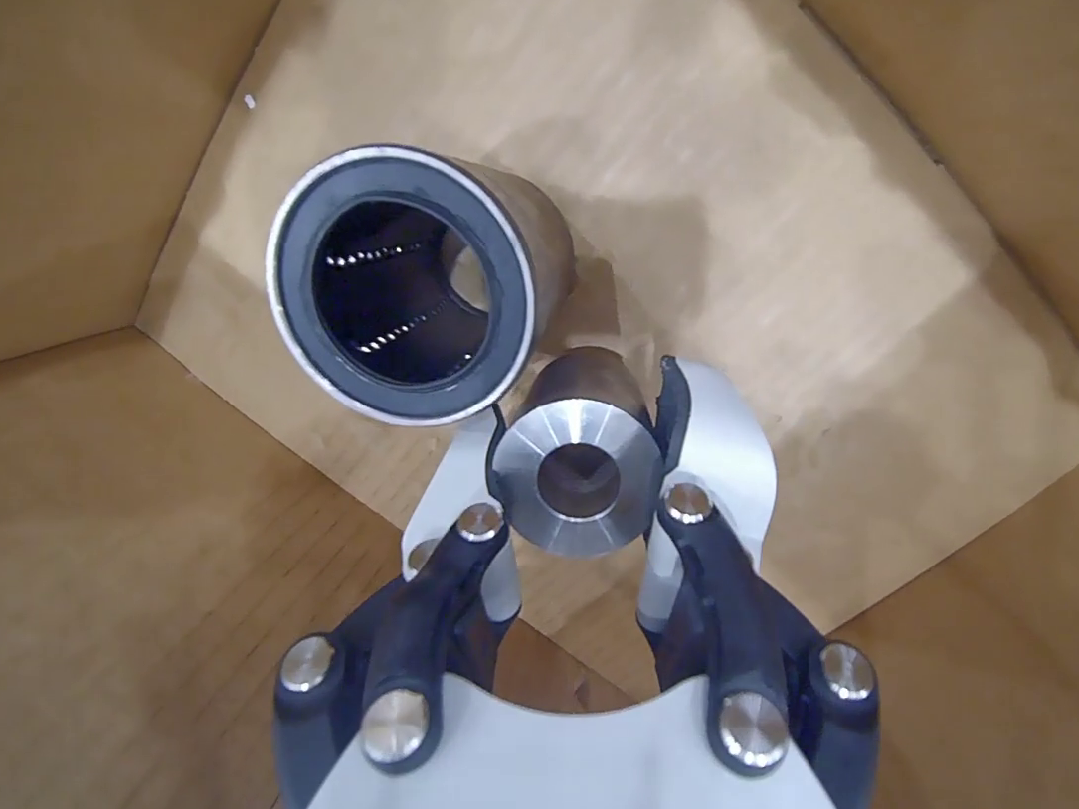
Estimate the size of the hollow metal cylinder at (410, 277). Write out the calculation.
Physical span ≈ 4.8 cm
Endpoints: (284, 203), (532, 349)
Span in pixels = √((532 - 284)² + (349 - 203)²) = 288 px
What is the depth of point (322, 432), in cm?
17.6
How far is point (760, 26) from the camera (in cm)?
11.7
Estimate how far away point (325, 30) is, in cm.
12.8
